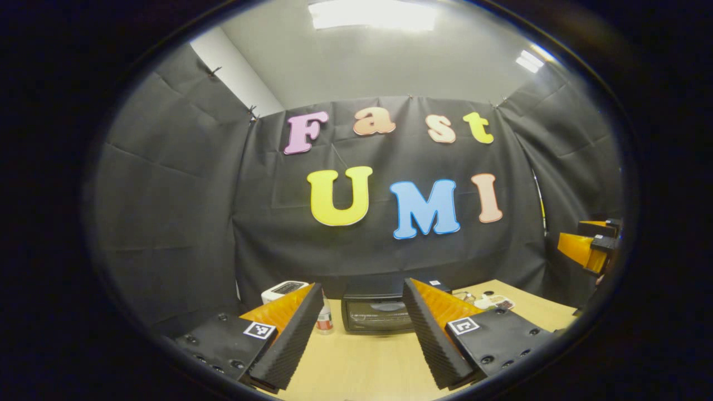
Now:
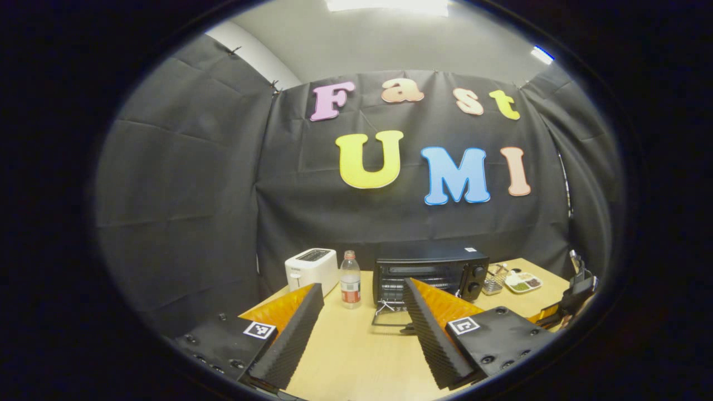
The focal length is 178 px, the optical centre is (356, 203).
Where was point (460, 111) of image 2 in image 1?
[431, 141]
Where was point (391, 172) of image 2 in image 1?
[360, 210]
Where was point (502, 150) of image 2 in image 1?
[473, 178]
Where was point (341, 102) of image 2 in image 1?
[314, 135]
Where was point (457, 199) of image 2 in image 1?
[425, 232]
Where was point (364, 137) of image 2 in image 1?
[334, 173]
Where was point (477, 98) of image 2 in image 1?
[450, 124]
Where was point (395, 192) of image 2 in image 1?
[365, 227]
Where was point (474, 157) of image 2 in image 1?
[443, 189]
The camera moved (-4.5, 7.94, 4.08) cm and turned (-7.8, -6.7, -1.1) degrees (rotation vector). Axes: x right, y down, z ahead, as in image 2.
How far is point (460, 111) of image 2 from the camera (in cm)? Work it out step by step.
Match in image 1: (431, 141)
Lens distortion: too large to triangulate
Depth by eye ≈ 79.8 cm
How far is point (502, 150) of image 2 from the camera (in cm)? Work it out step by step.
Match in image 1: (473, 178)
Lens distortion: too large to triangulate
Depth by eye ≈ 73.4 cm
